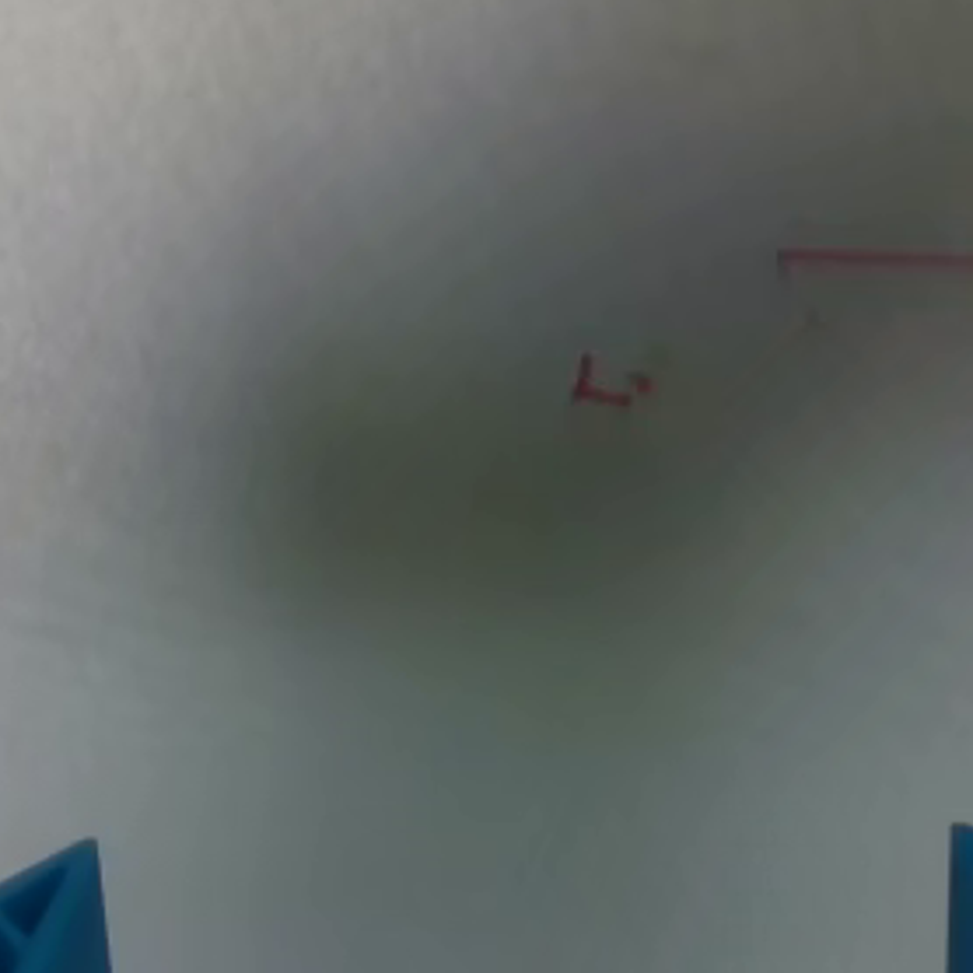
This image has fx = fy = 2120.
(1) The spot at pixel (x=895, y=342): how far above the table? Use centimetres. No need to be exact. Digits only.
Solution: 0
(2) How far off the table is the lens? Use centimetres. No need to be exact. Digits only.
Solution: 32
